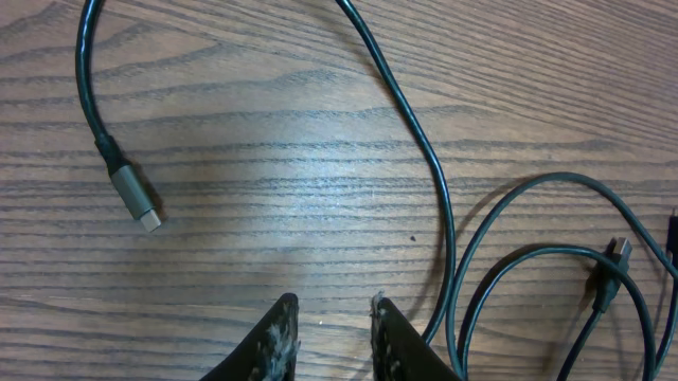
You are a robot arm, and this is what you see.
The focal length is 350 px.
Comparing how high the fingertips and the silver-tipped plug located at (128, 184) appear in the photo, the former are lower.
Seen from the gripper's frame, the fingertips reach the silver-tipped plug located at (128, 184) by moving 8cm to the left, 1cm up and 5cm forward.
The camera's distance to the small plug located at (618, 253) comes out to 21cm.
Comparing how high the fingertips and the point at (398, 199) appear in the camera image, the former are lower.
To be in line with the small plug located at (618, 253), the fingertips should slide 17cm to the right.
